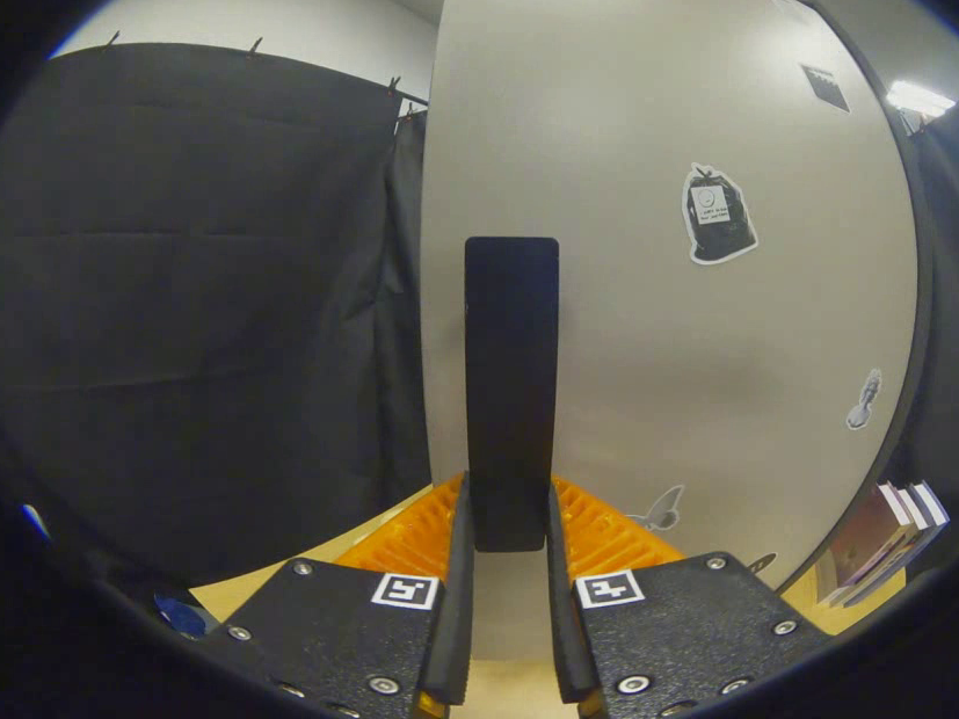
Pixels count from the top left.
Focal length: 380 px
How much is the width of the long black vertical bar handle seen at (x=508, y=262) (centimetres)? 2.8 cm
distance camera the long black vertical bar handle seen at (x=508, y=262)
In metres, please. 0.114 m
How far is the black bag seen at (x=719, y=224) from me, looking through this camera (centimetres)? 14.7 cm
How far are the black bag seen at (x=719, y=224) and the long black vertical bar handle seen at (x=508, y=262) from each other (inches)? 4.0 in
